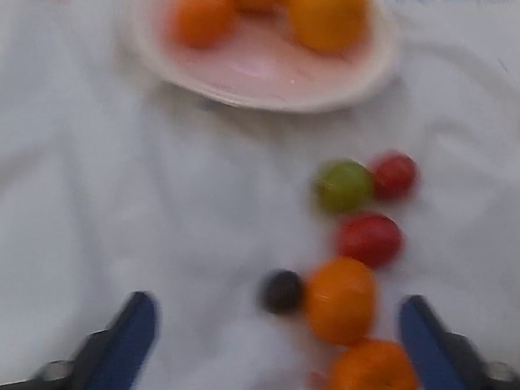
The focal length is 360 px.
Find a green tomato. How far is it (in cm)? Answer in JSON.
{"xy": [342, 186], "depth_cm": 19.4}
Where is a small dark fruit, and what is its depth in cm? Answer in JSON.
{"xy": [282, 290], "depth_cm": 17.6}
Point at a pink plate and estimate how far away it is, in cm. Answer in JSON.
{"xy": [263, 74], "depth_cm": 23.5}
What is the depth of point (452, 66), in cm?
25.8
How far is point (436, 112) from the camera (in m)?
0.238
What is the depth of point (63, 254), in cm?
15.6
